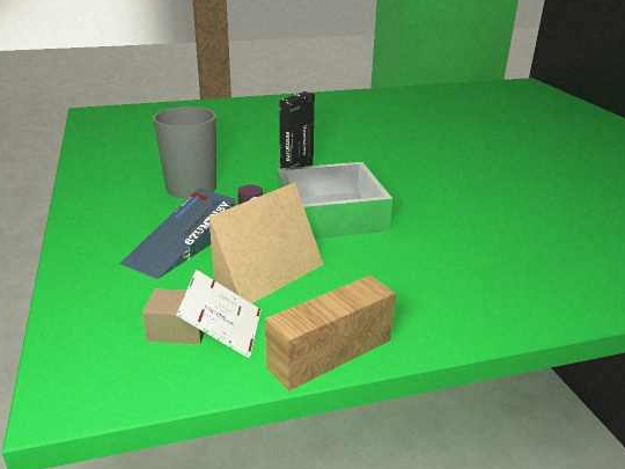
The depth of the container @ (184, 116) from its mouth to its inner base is 10.5 centimeters.
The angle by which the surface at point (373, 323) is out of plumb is 0 degrees.
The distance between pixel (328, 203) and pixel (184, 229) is 17.7 centimeters.
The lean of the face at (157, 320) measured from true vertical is 1 degree.
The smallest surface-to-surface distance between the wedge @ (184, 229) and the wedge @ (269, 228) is 6.6 centimeters.
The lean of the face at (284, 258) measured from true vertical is 28 degrees.
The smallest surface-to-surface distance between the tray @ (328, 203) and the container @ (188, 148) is 9.3 centimeters.
